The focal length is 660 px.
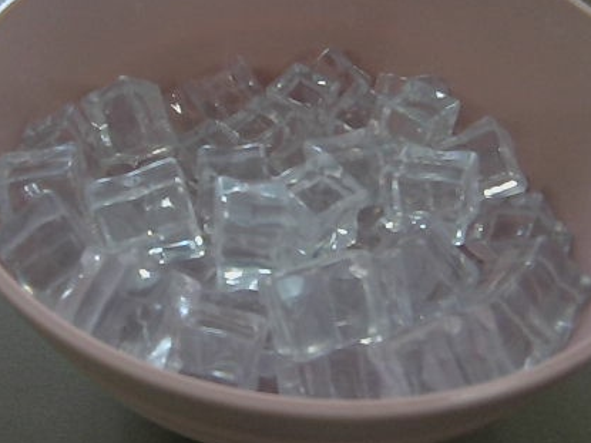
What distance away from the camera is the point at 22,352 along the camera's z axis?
0.230 m

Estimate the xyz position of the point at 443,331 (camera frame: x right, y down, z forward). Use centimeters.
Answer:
(3.5, 2.6, 16.2)

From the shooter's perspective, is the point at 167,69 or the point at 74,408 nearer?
the point at 74,408

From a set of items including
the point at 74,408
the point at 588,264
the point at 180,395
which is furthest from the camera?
the point at 74,408

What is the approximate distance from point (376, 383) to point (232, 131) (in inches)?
4.50

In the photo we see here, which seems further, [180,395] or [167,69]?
[167,69]

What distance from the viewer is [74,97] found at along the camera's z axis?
0.728 ft

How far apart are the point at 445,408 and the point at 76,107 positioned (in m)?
0.155

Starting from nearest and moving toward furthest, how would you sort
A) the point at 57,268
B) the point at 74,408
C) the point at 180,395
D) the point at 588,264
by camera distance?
the point at 180,395 < the point at 57,268 < the point at 588,264 < the point at 74,408

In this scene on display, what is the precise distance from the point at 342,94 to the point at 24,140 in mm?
114

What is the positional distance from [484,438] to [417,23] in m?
0.147

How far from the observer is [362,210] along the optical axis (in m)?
0.204

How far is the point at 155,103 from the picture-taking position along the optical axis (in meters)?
0.225

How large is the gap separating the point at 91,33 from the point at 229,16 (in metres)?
0.054

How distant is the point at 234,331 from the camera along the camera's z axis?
0.161 m

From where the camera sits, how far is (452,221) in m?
0.201

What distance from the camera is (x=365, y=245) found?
7.64 inches

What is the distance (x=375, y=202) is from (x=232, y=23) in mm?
96

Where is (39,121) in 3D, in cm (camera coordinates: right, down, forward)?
(-8.3, -3.2, 20.9)

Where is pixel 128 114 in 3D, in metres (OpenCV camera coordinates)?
(-0.057, -0.036, 0.221)

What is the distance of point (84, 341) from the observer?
12.6cm

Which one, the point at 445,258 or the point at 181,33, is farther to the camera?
the point at 181,33

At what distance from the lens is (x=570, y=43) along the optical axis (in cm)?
21.4
